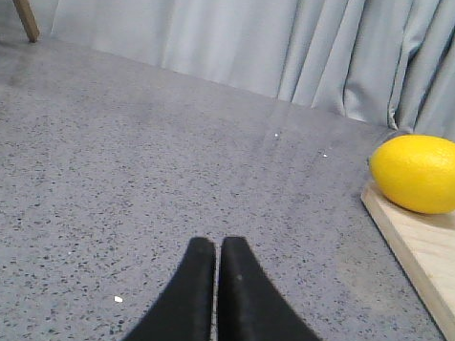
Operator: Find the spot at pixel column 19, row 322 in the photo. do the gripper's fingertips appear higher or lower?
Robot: higher
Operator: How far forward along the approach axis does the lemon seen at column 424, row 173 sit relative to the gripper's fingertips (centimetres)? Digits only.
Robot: 25.3
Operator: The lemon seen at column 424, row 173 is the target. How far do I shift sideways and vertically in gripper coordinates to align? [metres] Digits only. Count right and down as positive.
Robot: [0.172, 0.092]
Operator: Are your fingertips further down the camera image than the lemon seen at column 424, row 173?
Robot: yes
